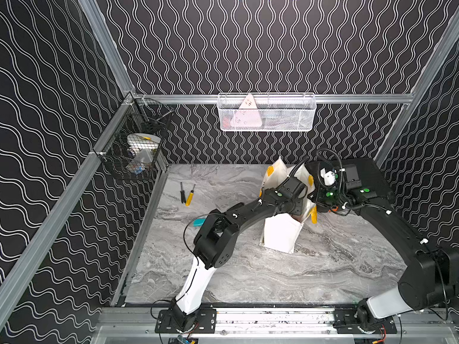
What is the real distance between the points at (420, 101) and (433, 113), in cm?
11.4
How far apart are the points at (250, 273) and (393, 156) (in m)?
0.912
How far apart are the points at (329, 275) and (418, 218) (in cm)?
45.0
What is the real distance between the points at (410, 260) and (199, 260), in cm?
47.9
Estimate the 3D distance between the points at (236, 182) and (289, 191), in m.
0.463
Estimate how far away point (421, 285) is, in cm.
43.4
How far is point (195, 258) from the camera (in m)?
0.591
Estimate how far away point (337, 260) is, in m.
0.902
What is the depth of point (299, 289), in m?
0.828
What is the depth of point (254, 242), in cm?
94.6
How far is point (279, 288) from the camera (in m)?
0.831
